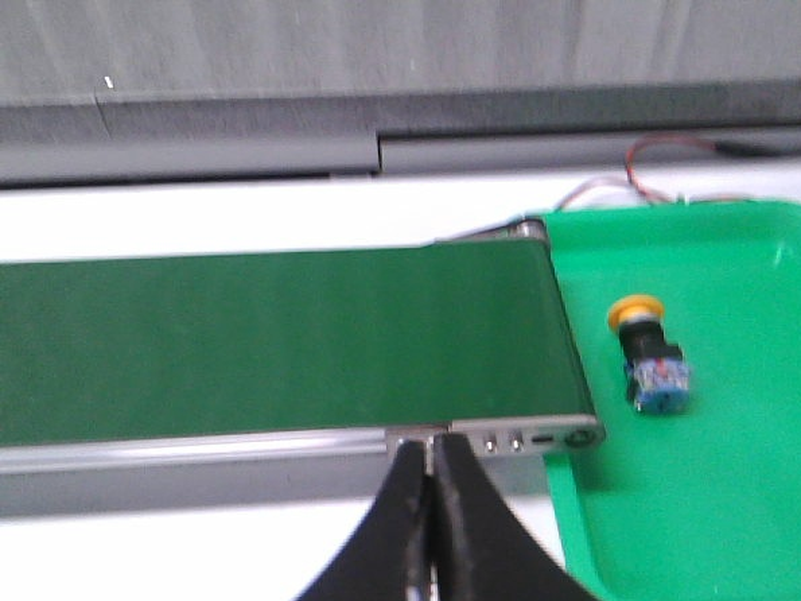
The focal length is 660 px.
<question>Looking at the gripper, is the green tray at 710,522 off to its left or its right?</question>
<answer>Right</answer>
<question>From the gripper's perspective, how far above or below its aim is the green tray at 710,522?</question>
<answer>Down 0.170m</answer>
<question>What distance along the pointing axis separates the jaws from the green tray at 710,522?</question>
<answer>0.208m</answer>
